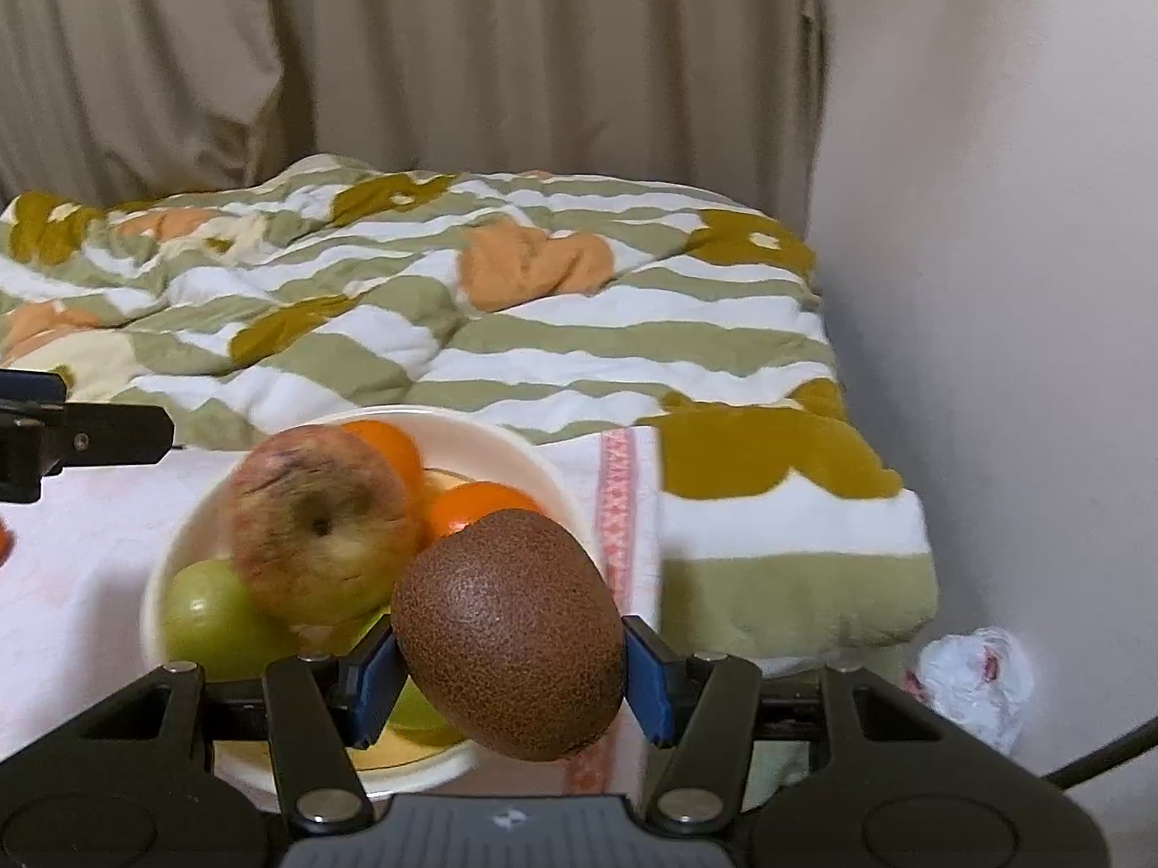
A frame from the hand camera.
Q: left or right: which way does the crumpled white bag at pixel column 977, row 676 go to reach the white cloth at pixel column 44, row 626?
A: Left.
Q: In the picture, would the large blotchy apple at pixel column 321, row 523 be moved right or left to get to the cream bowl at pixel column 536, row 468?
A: Right.
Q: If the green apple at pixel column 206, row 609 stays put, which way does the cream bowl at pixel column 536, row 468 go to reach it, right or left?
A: Left.
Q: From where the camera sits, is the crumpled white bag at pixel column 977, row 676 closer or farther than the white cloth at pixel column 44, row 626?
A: Farther.
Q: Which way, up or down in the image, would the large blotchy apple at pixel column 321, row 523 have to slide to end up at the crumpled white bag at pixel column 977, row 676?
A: Down.
